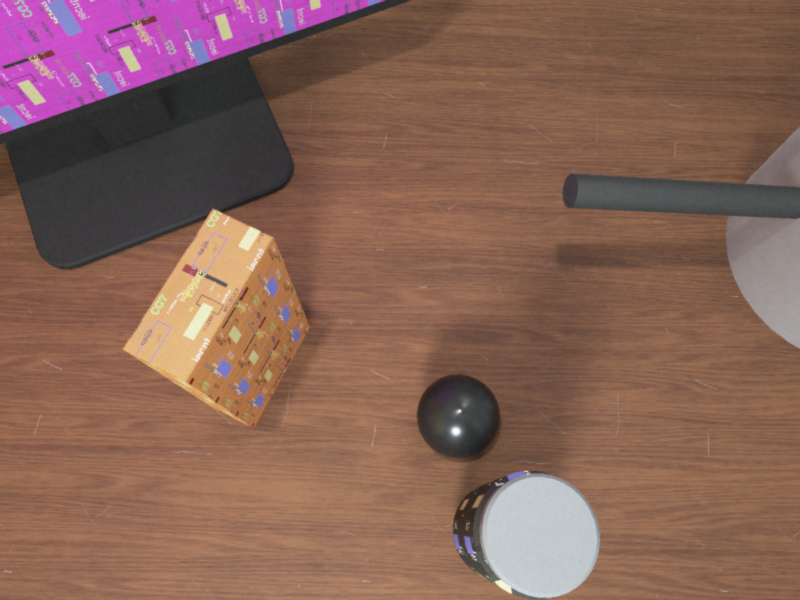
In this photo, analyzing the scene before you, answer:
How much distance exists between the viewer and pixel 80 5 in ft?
1.41

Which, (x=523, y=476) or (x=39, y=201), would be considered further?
(x=39, y=201)

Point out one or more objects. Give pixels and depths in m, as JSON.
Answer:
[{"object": "monitor", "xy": [142, 138], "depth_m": 0.582}, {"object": "box", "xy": [224, 320], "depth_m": 0.356}]

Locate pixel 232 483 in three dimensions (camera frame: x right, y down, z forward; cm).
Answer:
(-12.5, 13.6, 50.4)

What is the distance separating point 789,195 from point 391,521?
35.7cm

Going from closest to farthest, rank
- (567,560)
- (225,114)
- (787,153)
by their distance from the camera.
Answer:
(567,560) → (787,153) → (225,114)

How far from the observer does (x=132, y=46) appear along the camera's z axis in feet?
1.56

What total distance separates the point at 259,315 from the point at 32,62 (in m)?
0.24

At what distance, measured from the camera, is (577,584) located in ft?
1.14

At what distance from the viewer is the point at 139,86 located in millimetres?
514

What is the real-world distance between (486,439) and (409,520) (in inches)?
3.47

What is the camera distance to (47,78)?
470 mm

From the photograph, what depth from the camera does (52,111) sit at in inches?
19.64

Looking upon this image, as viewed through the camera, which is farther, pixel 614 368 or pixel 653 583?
pixel 614 368

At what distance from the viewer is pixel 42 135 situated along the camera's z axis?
1.906 feet

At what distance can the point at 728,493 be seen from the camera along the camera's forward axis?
50.7 centimetres

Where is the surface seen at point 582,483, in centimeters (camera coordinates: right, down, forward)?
(13.7, 13.8, 50.8)

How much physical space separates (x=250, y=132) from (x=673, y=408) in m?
0.42
